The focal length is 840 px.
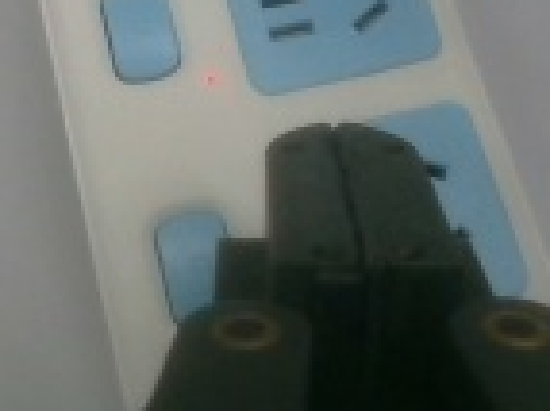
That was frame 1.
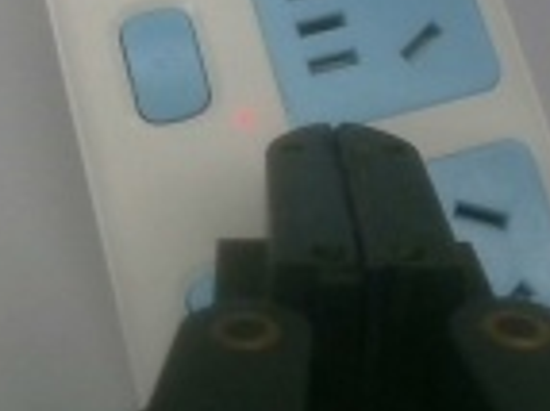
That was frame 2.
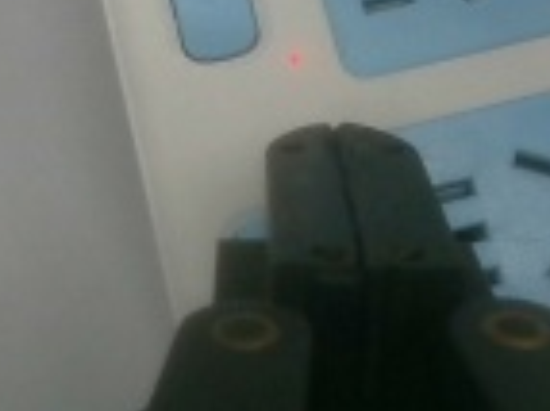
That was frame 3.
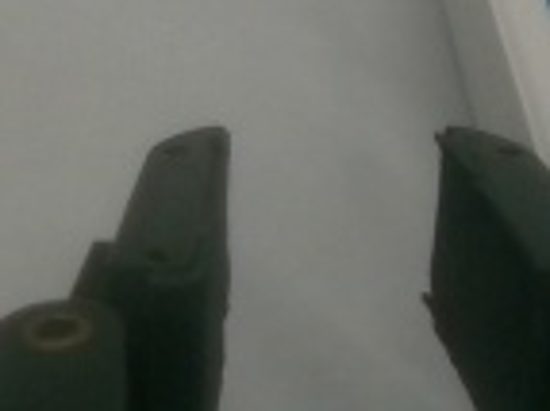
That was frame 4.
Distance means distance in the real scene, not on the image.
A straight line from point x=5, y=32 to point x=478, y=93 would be 100 millimeters long.
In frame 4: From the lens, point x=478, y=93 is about 161 millimeters away.
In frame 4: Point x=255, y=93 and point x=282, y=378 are 58 millimeters apart.
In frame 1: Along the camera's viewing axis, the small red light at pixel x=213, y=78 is 140 millimeters out.
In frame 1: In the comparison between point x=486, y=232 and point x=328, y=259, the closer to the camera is point x=328, y=259.
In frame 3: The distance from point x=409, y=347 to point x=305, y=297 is 11 millimeters.
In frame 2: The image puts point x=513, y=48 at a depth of 131 millimeters.
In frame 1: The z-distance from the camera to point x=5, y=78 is 168 millimeters.
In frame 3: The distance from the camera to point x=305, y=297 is 78 millimeters.
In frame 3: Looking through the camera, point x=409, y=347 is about 80 millimeters away.
